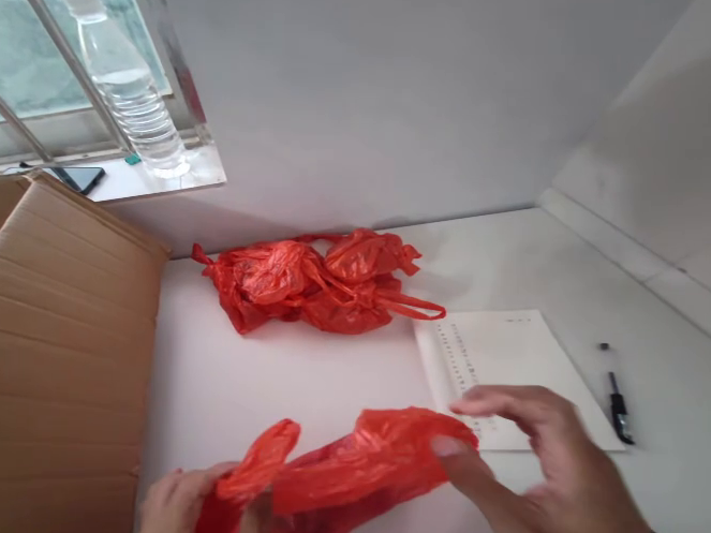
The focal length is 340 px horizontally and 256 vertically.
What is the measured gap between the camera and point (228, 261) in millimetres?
487

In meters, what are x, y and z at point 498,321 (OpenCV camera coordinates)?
(0.182, 0.098, 0.489)

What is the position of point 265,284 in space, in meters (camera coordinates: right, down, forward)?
(-0.114, 0.029, 0.421)

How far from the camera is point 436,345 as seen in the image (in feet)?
1.451

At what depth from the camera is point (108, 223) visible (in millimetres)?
384

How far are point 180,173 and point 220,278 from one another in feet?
0.711

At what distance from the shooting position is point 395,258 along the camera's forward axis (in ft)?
1.590

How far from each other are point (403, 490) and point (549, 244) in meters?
0.530

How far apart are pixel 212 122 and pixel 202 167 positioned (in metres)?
0.104

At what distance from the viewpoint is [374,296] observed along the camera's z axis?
437mm

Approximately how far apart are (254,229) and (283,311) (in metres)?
0.202

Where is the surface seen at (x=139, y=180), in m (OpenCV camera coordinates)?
(-0.308, -0.167, 0.458)

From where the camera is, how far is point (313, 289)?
1.444ft

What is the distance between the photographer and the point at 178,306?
47.6 cm

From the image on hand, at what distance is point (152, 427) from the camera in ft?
1.087

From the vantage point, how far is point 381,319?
0.450 metres

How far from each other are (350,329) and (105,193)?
416mm
